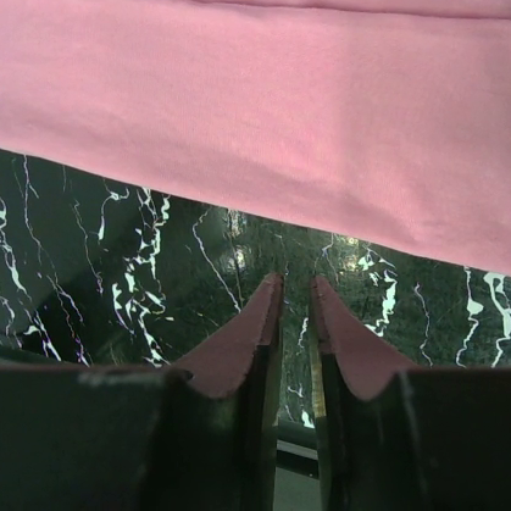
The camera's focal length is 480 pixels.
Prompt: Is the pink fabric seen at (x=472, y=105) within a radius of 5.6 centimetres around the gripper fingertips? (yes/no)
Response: No

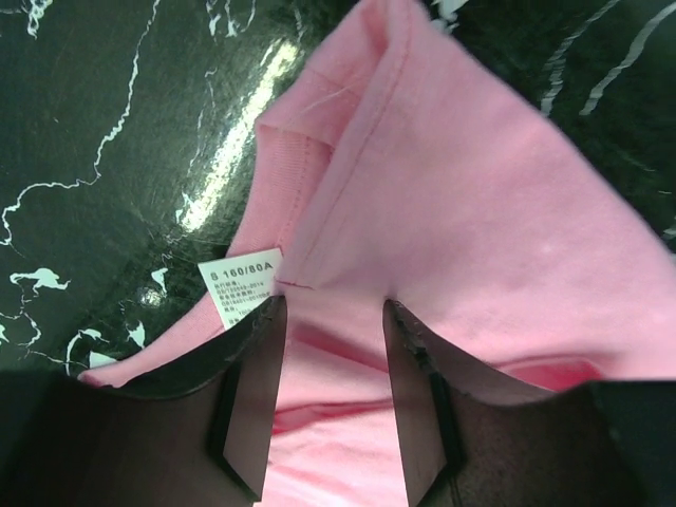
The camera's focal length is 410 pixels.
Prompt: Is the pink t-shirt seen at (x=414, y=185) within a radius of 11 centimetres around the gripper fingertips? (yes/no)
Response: Yes

